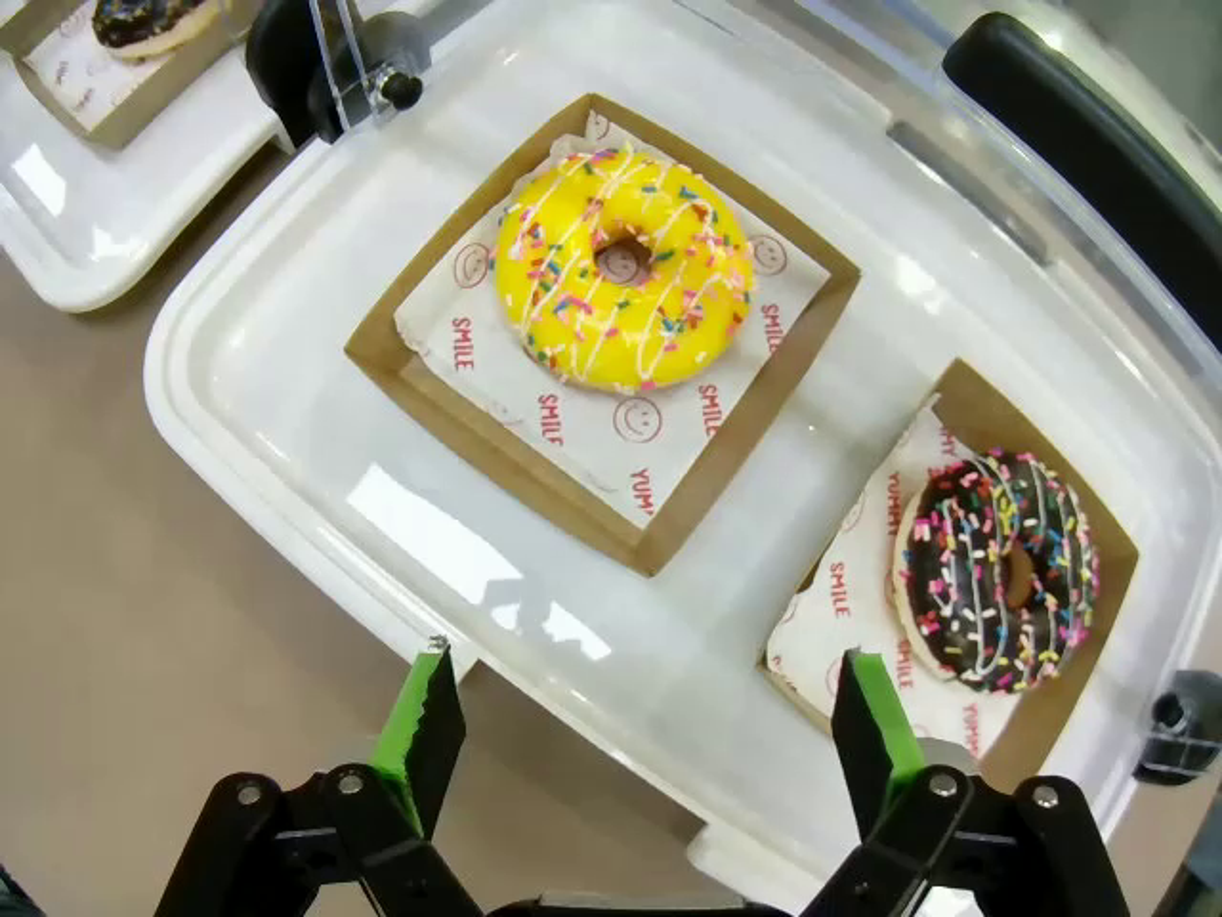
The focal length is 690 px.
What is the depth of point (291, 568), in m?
0.240
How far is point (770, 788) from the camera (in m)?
0.236
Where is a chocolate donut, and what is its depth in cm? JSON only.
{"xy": [990, 505], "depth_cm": 22.5}
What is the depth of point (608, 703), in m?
0.235
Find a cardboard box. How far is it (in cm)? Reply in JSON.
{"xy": [375, 348], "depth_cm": 23.1}
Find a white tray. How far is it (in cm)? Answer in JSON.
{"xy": [417, 545], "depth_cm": 23.8}
